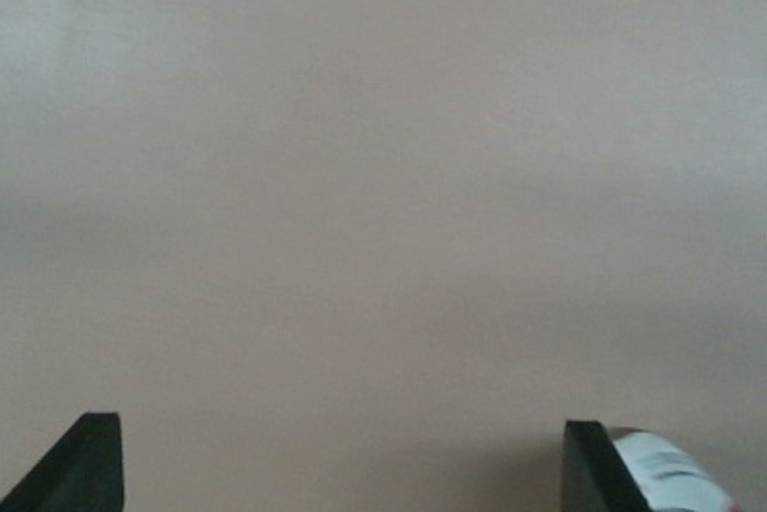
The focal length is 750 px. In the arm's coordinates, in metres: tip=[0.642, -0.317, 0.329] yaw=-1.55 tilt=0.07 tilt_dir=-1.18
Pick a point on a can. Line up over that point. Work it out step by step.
Can: pixel (679, 480)
Spot straight below the gripper: (340, 242)
Offset right in the image ≈ 0.204 m
Offset up in the image ≈ -0.144 m
Image right, in the arm's axes = (cos(yaw), sin(yaw)) = (cos(-1.55), sin(-1.55)) = (0.021, -1.000)
Image up, in the arm's axes = (-sin(yaw), cos(yaw)) = (1.000, 0.021)
Move = offset right * image right + offset up * image up = 0.204 * (0.021, -1.000) + (-0.144) * (1.000, 0.021) = (-0.140, -0.207) m
New position = tip + move = (0.642, -0.317) + (-0.140, -0.207) = (0.502, -0.524) m
Length of the move = sqrt((-0.140)^2 + (-0.207)^2) = 0.250 m
Lined up before the move (within 0.02 m)? 0.250 >= 0.02, so no
